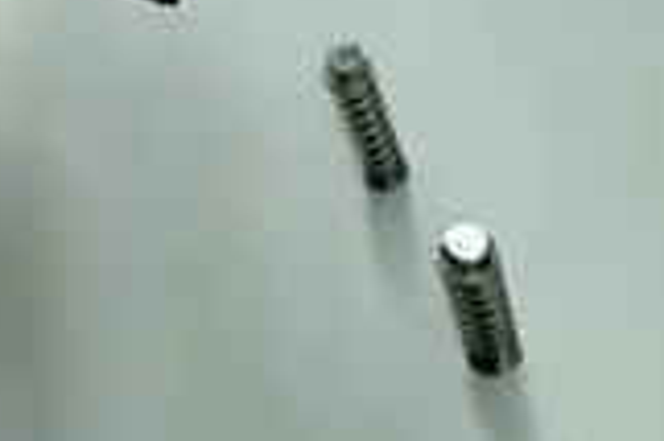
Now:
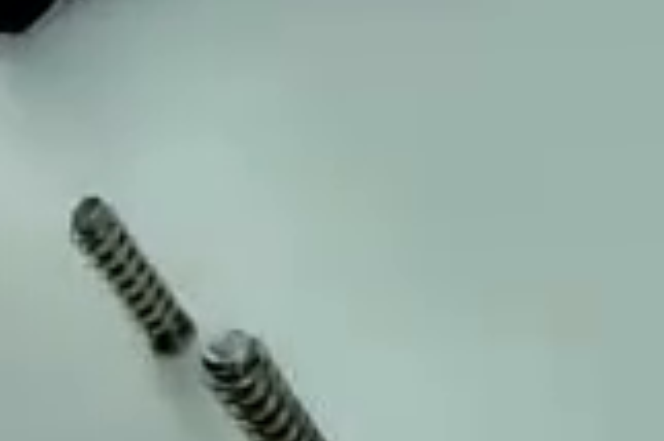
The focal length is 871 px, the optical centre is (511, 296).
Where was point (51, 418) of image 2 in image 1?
[254, 219]
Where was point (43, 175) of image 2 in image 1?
out of view
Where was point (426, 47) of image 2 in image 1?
out of view
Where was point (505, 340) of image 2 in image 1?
out of view
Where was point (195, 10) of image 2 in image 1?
out of view
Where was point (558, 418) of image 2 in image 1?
out of view
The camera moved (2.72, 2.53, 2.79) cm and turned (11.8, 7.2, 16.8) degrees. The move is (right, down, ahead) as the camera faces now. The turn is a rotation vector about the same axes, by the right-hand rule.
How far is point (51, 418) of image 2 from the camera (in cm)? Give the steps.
Match in image 1: (254, 219)
Lens distortion: too large to triangulate
Depth by eye ~ 25.4 cm
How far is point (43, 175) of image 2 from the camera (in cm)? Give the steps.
Match in image 1: out of view, so can't triangulate
Depth by eye ~ 35.1 cm
